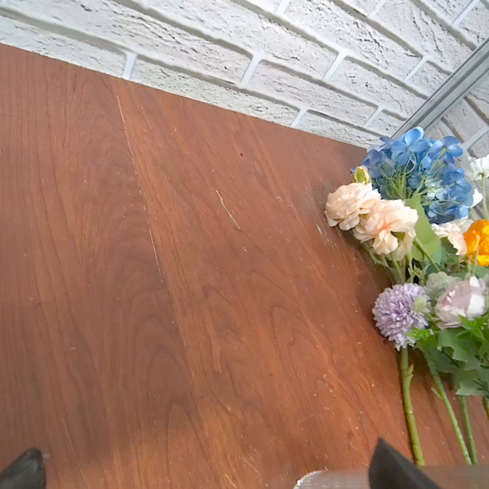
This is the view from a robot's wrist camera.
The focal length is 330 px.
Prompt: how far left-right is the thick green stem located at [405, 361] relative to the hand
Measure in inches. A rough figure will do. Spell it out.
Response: right nine inches

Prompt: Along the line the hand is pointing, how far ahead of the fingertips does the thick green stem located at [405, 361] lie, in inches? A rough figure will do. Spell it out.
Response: nine inches

